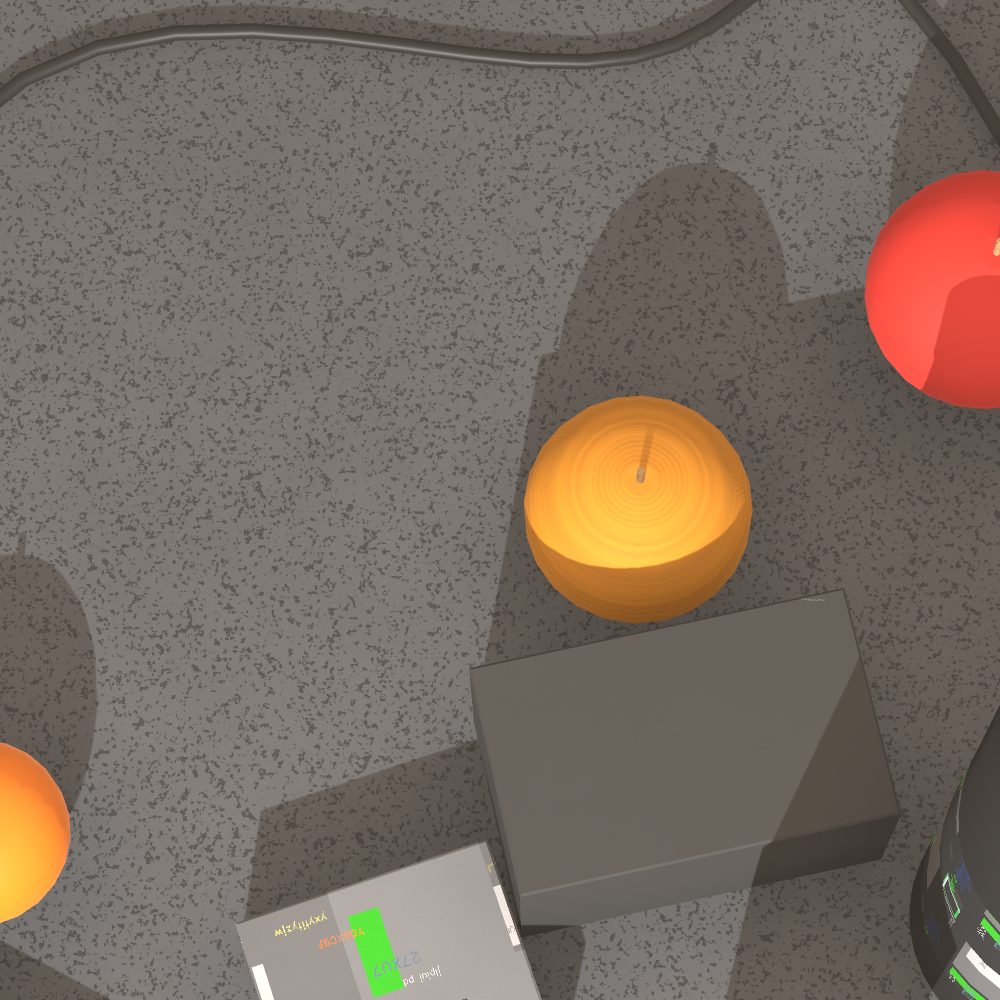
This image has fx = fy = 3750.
Estimate the camera's range to the box at <683, 762>.
1.16m.
Estimate the camera's range to the spot at <718, 835>.
The depth is 1.16m.
Estimate depth: the spot at <282, 506>.
It's about 1.27m away.
I'd like to know the distance between the spot at <738, 473> and the box at <683, 762>.
0.11m
Depth reading at the spot at <235, 947>?
Somewhere near 1.23m.
The spot at <282, 506> is how far from the spot at <605, 605>?
They're about 0.13m apart.
